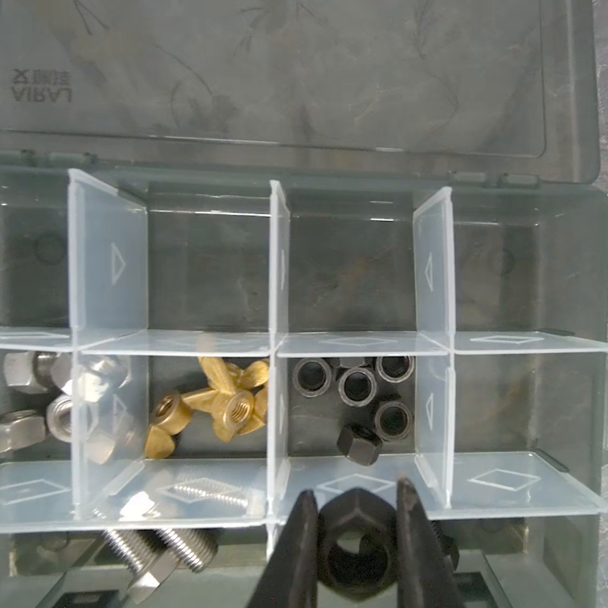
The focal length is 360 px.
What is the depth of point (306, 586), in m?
0.071
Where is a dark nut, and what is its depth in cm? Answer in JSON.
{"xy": [393, 415], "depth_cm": 19.9}
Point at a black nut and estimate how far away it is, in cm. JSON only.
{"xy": [358, 573], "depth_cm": 8.7}
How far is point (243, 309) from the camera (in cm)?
19.4
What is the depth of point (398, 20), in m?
0.197
